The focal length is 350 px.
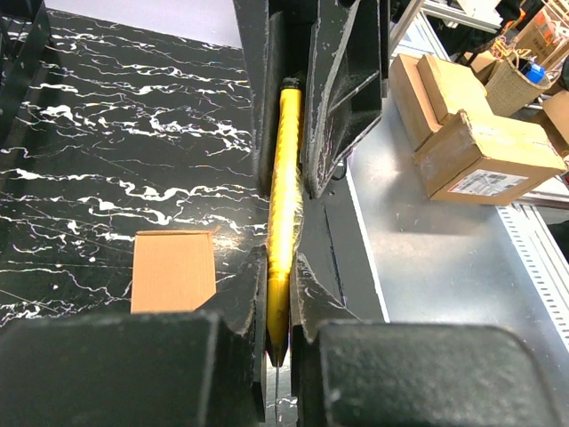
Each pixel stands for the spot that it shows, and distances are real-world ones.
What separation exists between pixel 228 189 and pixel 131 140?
0.557 ft

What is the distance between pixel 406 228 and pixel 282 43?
1.669 ft

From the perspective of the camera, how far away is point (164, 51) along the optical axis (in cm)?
67.3

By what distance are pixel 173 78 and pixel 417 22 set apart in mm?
866

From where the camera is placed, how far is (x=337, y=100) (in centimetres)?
16.0

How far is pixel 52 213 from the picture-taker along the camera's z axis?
0.444 m

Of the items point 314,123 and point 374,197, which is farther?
point 374,197

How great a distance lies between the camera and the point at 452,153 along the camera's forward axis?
0.619 m

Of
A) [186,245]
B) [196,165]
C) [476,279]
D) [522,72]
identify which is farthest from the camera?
[522,72]

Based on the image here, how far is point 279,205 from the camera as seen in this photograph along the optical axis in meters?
0.132

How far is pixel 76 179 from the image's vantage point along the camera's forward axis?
0.478 meters

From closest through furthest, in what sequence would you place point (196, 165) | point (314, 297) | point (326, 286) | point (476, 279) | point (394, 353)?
point (394, 353) < point (314, 297) < point (326, 286) < point (196, 165) < point (476, 279)

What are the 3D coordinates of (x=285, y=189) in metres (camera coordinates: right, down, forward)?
(0.000, -0.010, 0.134)

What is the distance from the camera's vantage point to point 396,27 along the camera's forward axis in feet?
2.345

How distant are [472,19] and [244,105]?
42.21 inches

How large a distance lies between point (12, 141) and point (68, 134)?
0.223 ft

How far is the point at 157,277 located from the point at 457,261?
0.498 meters

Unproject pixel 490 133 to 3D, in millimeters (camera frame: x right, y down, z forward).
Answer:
(358, -145, 601)

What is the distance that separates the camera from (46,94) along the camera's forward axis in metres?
0.537

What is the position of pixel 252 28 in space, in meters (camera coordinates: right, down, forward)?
(-0.015, -0.085, 0.155)

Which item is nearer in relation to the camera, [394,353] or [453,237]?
[394,353]

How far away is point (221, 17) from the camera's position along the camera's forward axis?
788 millimetres

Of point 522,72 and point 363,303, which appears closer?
point 363,303
